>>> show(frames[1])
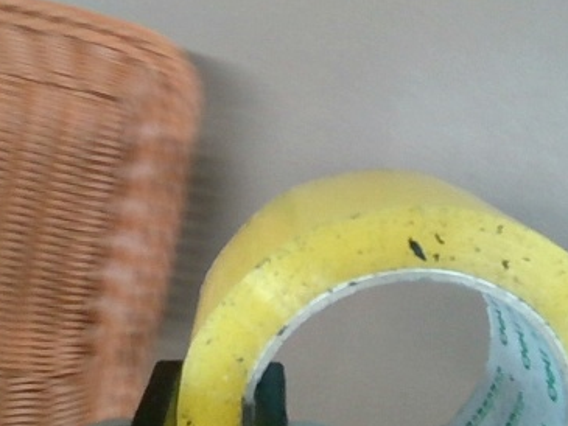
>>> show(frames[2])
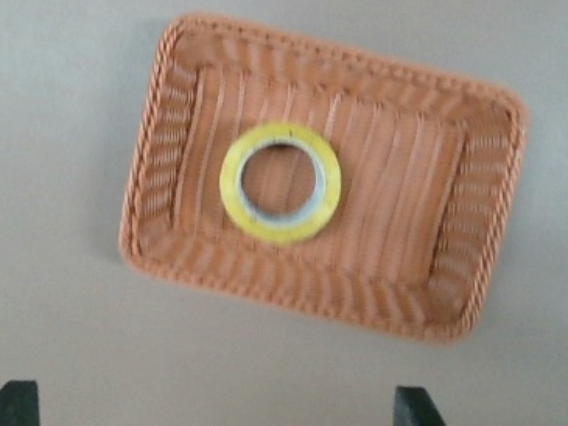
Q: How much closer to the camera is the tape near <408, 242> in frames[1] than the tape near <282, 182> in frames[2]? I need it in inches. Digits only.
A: 19.1
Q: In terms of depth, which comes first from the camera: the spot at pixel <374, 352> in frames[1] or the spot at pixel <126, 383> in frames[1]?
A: spot at pixel <126, 383> in frames[1]
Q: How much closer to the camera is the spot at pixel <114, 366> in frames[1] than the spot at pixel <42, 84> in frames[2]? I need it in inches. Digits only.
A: 11.6
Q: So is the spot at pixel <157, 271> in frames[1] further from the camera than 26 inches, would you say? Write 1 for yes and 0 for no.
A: 0
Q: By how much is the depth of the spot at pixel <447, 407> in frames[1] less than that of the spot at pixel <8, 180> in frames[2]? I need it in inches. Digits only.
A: 8.4
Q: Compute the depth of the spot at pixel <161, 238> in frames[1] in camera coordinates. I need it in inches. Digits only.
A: 11.5
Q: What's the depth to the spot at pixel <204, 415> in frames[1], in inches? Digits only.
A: 5.4
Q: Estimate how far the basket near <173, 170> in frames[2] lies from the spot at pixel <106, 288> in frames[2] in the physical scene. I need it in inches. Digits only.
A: 5.7
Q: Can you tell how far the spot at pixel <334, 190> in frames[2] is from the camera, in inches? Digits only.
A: 23.6
